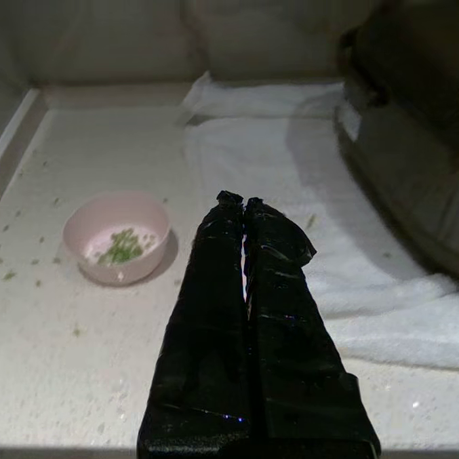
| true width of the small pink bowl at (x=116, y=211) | 12cm. |
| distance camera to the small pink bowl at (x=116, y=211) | 54cm. |
